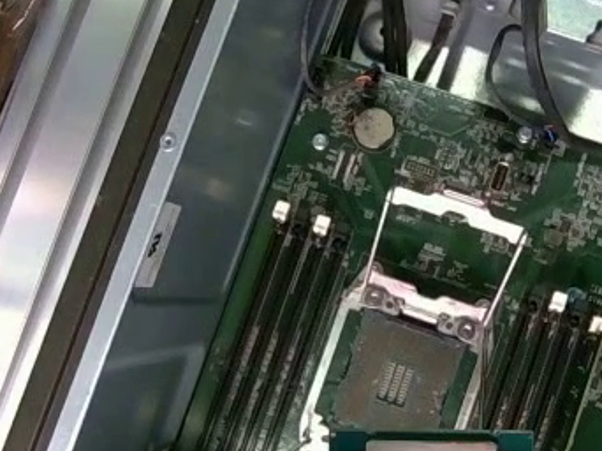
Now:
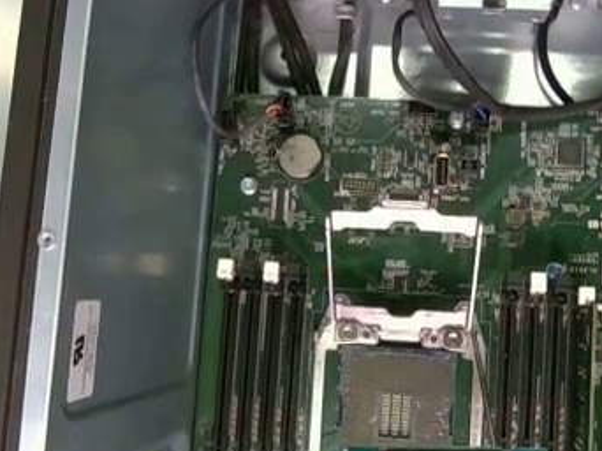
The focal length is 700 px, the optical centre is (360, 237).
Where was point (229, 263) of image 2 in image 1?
[286, 206]
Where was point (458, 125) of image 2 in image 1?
[525, 141]
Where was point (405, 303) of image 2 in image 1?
[432, 287]
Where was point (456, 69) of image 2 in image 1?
[541, 90]
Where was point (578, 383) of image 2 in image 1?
[568, 400]
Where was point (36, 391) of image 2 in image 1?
[125, 270]
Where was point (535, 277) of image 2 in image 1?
[557, 296]
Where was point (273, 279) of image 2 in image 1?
[321, 231]
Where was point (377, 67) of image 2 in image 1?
[464, 67]
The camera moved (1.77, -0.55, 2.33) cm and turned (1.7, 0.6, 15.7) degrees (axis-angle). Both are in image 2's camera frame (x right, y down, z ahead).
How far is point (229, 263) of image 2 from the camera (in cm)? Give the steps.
Match in image 1: (286, 206)
Lens distortion: small
Without the rotation = (286, 206) rotated by (-1.7, -0.6, -15.7) degrees = (276, 249)
Disparity in x = 276 - 229 = 47 px
Pixels from centre = 276 - 360 = -84 px
Depth = (focal length · move right - pixels from centre · move ahead) / disparity = (700 · 1.77 - (-84) · 2.33) / 47 = (1239 - (-195.72)) / 47 = 1434.72 / 47 = 30.5 cm
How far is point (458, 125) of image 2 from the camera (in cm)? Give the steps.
Match in image 1: (525, 141)
Lens distortion: small
Without the rotation = (525, 141) rotated by (-1.7, -0.6, -15.7) degrees = (488, 122)
Disparity in x = 488 - 458 = 30 px
Pixels from centre = 488 - 360 = 128 px
Depth = (focal length · move right - pixels from centre · move ahead) / disparity = (700 · 1.77 - 128 · 2.33) / 30 = (1239 - 298.24) / 30 = 940.76 / 30 = 31.4 cm
